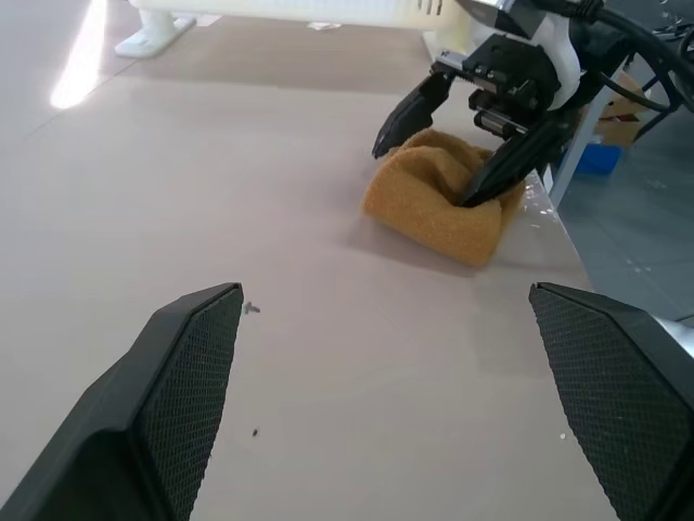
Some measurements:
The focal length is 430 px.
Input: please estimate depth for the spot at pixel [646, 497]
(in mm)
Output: Approximately 64 mm.
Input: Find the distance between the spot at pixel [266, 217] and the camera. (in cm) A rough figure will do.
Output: Around 25 cm.
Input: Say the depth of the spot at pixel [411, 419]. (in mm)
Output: I'd estimate 162 mm.
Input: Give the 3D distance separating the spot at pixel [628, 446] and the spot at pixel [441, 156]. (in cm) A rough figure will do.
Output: Approximately 19 cm.
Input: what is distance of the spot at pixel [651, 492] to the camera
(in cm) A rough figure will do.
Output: Roughly 6 cm from the viewpoint.
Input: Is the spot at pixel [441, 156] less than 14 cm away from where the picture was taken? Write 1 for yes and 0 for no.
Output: 0
